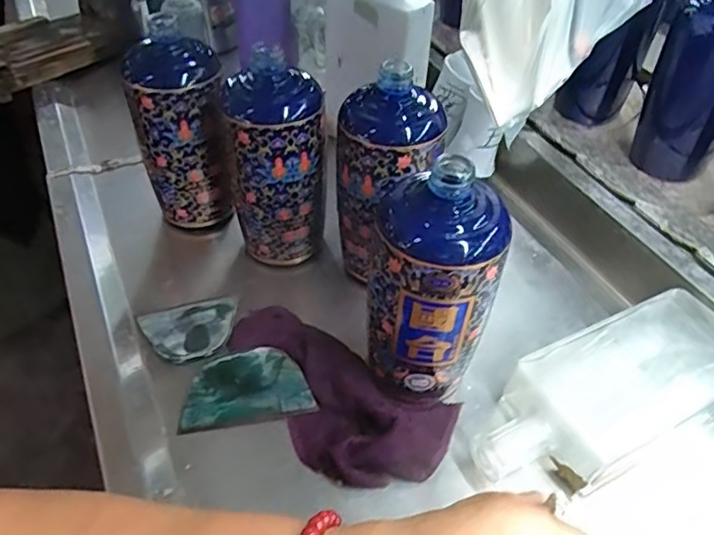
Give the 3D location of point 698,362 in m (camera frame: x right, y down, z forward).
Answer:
(0.248, 0.069, 0.410)

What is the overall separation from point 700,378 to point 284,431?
0.299m

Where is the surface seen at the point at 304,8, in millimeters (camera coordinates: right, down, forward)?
(-65, -317, 689)

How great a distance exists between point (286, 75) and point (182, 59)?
0.312 feet

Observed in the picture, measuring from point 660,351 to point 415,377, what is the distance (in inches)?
7.24

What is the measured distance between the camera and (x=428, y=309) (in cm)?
34.0

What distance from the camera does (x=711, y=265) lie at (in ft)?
1.623

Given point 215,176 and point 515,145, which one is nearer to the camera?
point 215,176

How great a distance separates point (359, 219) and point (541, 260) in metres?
0.190

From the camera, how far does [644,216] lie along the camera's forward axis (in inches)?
21.19

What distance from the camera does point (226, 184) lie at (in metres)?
0.526

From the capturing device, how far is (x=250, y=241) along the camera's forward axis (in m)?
0.506

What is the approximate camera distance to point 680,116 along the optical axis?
0.551 meters

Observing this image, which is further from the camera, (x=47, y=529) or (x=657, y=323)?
(x=657, y=323)

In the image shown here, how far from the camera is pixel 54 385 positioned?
112.5 centimetres

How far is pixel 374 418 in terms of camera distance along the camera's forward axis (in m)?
0.386

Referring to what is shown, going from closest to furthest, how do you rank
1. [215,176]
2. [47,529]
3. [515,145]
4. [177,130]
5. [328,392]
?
[47,529], [328,392], [177,130], [215,176], [515,145]

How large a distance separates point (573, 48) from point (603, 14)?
3.3cm

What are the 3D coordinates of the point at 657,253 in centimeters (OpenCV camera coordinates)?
(26.4, -1.2, 49.5)

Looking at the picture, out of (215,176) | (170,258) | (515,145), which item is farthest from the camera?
(515,145)

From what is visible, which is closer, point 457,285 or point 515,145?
point 457,285

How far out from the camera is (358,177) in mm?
426

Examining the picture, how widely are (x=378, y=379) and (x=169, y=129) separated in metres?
0.264
